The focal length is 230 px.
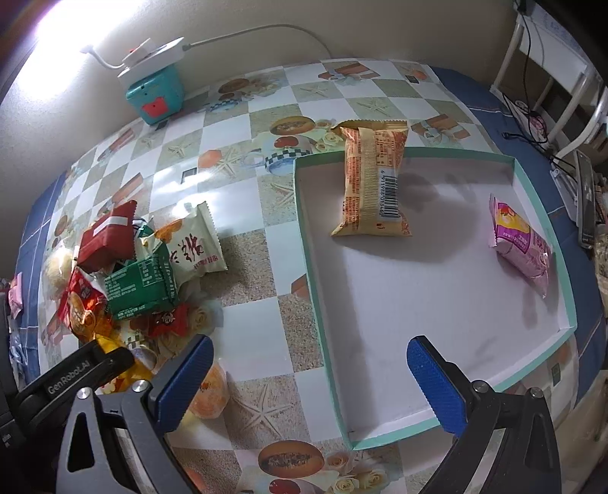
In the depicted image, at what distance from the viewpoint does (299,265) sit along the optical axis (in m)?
0.187

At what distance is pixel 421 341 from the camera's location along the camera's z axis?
95 mm

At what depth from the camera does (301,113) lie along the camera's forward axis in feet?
0.810

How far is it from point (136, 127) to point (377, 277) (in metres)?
0.462

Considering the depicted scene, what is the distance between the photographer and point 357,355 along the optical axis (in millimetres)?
162

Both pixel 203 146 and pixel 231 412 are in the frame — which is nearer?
pixel 231 412

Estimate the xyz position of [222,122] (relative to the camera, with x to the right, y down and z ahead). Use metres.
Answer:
(-0.113, -0.192, 0.252)

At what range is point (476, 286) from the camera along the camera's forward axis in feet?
0.563

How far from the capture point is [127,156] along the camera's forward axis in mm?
255

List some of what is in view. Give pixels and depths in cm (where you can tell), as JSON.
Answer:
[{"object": "teal-rimmed white tray", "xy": [307, 241]}, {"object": "white pack", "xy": [193, 246], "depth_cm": 17.0}, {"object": "teal box", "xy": [155, 95], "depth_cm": 22.4}, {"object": "pink pack", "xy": [520, 243]}, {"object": "orange pack", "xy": [372, 182], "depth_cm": 15.6}]

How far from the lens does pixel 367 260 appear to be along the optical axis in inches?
7.21

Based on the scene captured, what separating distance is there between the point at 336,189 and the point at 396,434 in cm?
20.6

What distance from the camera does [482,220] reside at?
191 mm

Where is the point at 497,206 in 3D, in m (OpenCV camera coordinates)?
(0.189, -0.061, 0.170)

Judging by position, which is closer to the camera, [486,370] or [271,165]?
[486,370]

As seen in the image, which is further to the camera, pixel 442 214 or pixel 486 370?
pixel 442 214

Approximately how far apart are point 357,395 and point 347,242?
121 millimetres

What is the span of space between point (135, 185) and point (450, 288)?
37.3 cm
